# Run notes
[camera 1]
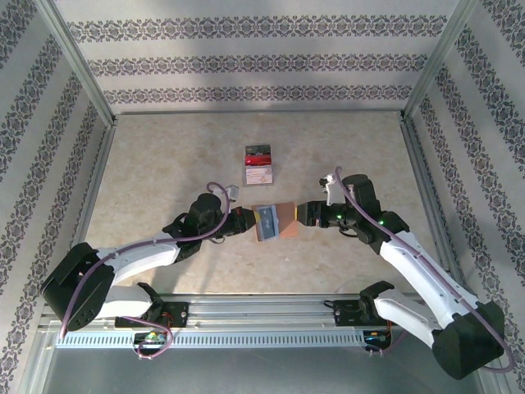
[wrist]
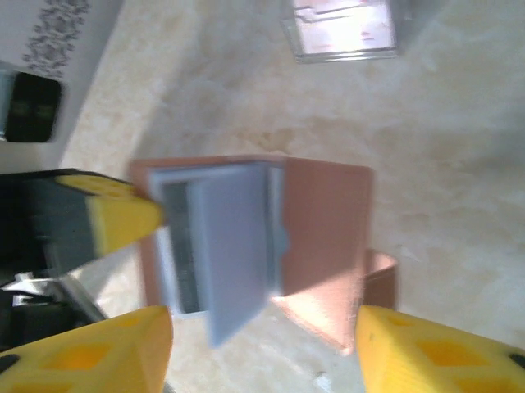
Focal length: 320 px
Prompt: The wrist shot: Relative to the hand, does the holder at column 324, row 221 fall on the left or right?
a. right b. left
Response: a.

